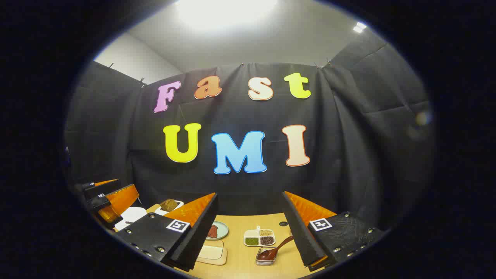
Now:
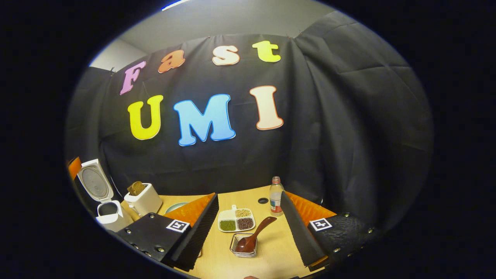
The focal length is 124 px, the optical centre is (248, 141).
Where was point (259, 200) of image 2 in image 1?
[280, 223]
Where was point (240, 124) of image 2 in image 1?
[271, 159]
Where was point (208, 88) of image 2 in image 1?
[243, 123]
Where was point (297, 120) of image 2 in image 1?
[322, 156]
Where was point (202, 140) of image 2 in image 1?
[236, 171]
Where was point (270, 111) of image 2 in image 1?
[299, 149]
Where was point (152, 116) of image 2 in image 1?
[190, 142]
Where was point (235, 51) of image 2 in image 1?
[269, 84]
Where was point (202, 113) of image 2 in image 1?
[238, 147]
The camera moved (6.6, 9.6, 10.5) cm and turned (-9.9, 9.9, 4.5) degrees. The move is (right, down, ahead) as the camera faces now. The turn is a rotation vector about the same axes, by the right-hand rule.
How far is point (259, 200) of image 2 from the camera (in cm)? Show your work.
In image 1: (280, 223)
Lens distortion: too large to triangulate
Depth by eye ≈ 55.4 cm
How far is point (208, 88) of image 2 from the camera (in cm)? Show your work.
In image 1: (243, 123)
Lens distortion: too large to triangulate
Depth by eye ≈ 65.5 cm
